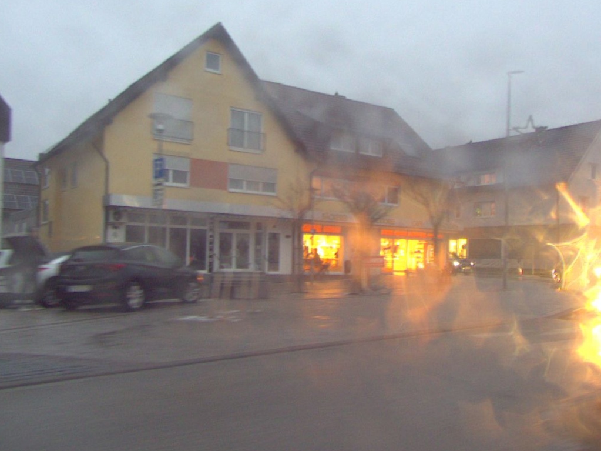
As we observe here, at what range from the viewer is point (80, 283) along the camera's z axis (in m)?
11.5

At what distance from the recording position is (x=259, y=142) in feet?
102

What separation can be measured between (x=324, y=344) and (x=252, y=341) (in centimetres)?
103

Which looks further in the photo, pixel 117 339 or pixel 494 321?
pixel 494 321

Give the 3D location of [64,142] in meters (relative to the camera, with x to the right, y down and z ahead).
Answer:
(-12.08, -4.06, 29.27)

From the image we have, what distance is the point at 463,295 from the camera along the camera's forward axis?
16171 millimetres

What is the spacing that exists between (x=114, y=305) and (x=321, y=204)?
21855 mm

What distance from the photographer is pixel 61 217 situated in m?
31.9

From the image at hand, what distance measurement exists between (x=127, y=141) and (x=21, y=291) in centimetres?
1579

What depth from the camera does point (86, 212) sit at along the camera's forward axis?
2779 centimetres

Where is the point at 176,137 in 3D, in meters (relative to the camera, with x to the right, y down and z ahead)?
(-6.11, -4.13, 28.27)

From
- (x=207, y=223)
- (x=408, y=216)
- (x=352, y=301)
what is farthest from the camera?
(x=408, y=216)

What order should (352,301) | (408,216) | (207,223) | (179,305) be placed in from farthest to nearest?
(408,216) → (207,223) → (352,301) → (179,305)

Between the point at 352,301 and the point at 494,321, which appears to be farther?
the point at 352,301

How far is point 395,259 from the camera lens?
40.3 metres

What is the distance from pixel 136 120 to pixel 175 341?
2097 cm

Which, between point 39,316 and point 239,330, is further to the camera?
point 39,316

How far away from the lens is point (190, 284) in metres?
14.5

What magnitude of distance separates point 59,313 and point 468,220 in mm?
47641

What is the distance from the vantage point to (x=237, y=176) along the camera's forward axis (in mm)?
30553

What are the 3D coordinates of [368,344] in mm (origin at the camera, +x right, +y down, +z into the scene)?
(956, 1642, 8259)

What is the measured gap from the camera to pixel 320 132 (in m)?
34.7

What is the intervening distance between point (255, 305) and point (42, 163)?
27850 millimetres
